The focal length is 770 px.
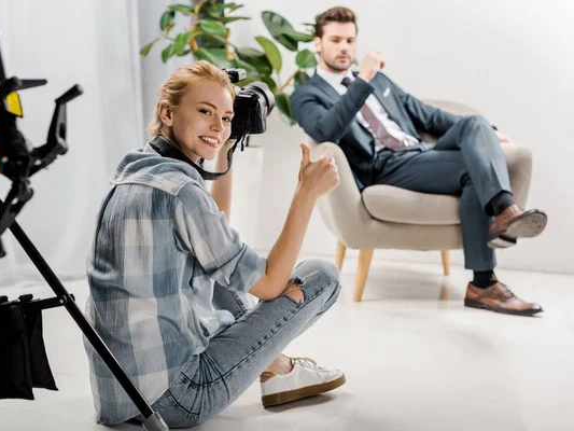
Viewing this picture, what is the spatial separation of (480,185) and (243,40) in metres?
1.61

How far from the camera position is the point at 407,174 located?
9.26 ft

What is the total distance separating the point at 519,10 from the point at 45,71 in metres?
1.98

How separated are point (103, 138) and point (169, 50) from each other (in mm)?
455

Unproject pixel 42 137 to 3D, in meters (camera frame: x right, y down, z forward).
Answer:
(-0.92, -0.29, 2.89)

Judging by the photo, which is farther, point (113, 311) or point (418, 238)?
point (418, 238)

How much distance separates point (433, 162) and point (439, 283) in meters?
0.56

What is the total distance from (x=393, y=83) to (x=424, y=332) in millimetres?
1196

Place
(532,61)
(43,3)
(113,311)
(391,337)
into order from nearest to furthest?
(113,311), (391,337), (43,3), (532,61)

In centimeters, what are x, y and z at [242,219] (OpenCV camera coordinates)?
(-19, 2, 330)

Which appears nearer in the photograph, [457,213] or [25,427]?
[25,427]

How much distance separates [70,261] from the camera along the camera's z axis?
3.02 metres

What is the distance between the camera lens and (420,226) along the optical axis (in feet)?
8.91

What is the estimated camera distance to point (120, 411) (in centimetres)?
150

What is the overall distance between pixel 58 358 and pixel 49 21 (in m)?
1.35

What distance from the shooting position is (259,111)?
1.63m

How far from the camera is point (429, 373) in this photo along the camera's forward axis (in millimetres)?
2003

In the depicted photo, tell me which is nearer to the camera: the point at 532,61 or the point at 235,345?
the point at 235,345

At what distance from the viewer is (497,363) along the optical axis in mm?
2093

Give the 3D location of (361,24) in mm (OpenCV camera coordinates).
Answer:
(340, -875, 3547)

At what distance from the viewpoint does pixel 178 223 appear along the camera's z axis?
1.38 meters

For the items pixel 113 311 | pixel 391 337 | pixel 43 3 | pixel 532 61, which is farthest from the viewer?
pixel 532 61

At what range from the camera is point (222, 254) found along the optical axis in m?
1.38
